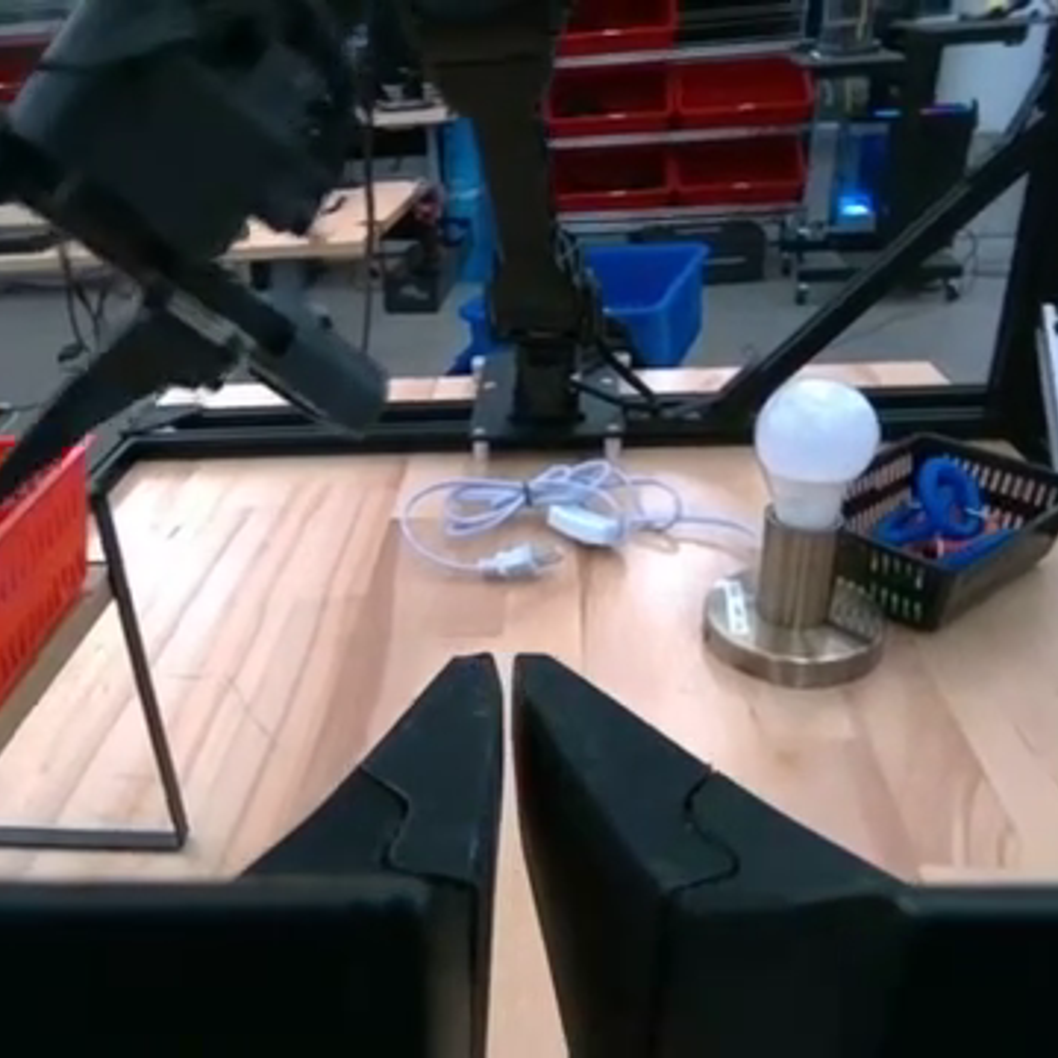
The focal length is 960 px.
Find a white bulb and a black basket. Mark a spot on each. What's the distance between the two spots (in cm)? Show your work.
White bulb: at (815, 427), depth: about 47.1 cm
Black basket: at (927, 592), depth: about 52.2 cm
Difference in the image plane: about 11.9 cm
Depth difference = 52.2 - 47.1 = 5.1 cm
Straight-line distance = sqrt(difference in the image plane^2 + depth difference^2) = sqrt(11.9^2 + 5.1^2) = 12.9 cm
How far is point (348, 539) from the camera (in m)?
0.695
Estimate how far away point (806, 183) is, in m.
4.001
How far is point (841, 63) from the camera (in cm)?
361.9
